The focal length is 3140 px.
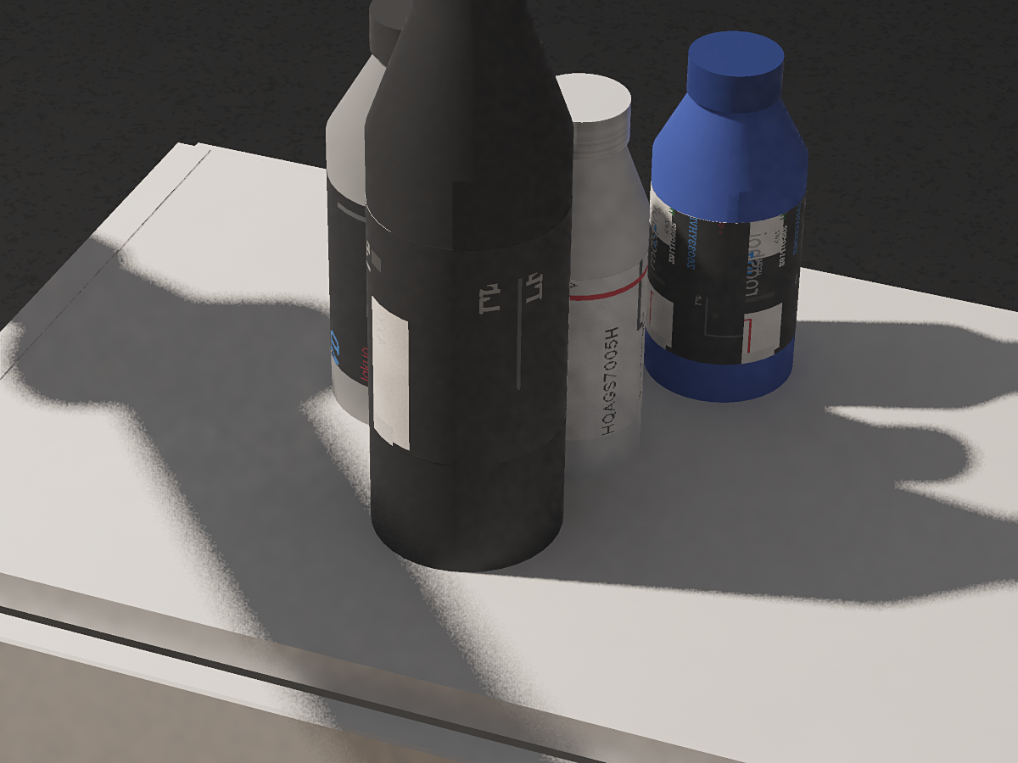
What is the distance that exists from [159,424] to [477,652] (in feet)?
0.507

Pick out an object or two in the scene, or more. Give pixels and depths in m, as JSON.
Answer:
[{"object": "bottle", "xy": [726, 226], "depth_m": 0.989}]

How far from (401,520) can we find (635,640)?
0.081 m

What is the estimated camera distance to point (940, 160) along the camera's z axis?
336.1 cm

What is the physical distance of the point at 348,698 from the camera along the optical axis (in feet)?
3.740

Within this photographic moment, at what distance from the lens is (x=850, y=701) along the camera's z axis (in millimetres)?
903

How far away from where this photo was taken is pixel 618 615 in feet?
3.067

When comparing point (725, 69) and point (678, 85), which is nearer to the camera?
point (725, 69)

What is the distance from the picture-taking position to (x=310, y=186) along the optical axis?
1139 millimetres

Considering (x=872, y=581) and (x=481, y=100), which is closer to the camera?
(x=481, y=100)

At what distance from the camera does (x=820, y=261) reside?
3190 millimetres

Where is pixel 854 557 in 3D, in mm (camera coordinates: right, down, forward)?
(106, 54, 960)

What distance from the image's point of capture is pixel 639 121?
11.229 feet

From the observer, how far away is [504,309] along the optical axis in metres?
0.900

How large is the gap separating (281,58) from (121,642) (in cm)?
244.2

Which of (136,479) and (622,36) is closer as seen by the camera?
(136,479)

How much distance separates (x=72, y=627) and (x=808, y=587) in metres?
0.282

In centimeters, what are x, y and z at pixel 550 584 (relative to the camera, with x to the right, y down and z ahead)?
(1.3, 6.1, 94.7)
